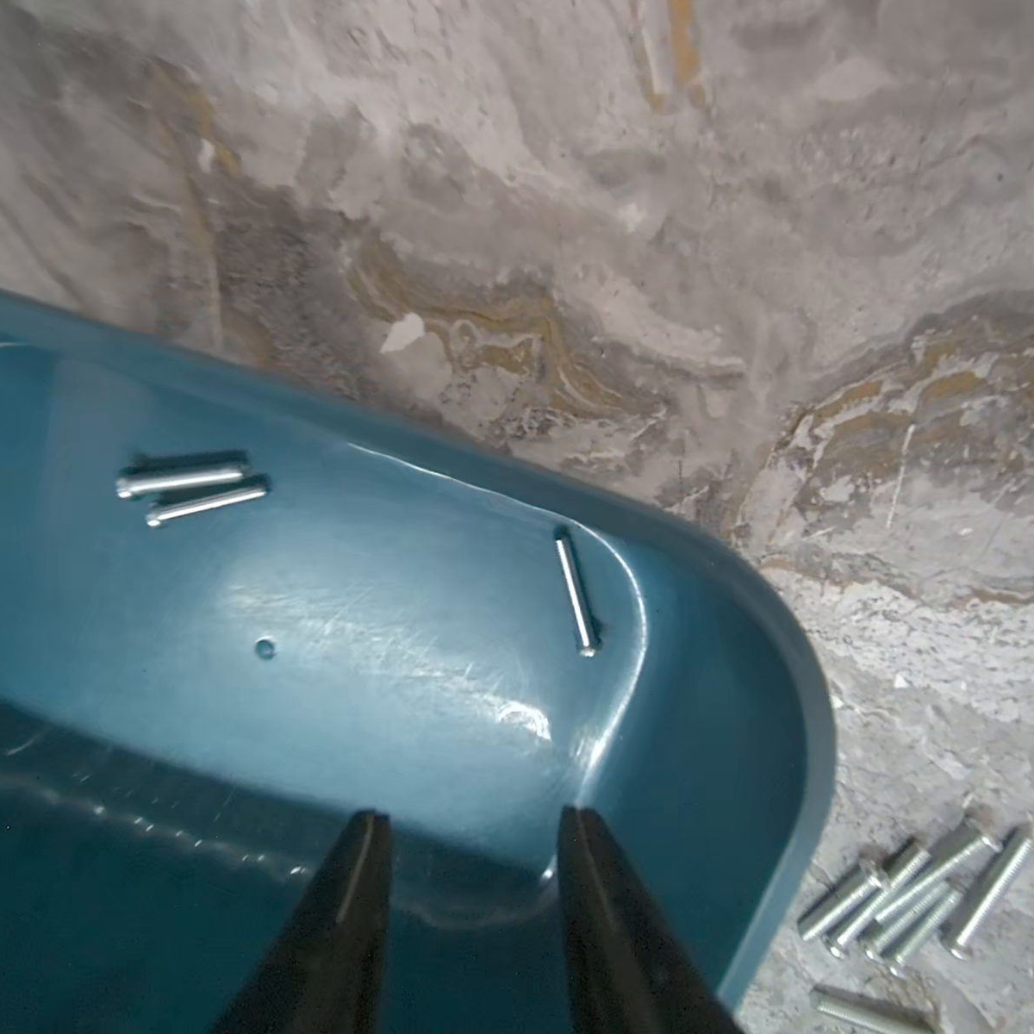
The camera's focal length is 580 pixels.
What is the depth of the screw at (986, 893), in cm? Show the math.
Real size ≈ 4.7 cm
Endpoints: (951, 952), (1028, 825)
Apparent size = sqrt((1028 - 951)^2 + (952 - 825)^2) = 149 px
Distance = focal length * real size / apparent size = 580 * 4.7 / 149 = 18.3 cm
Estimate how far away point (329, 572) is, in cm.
16.9
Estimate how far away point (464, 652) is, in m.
0.17
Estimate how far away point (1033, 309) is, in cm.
14.7
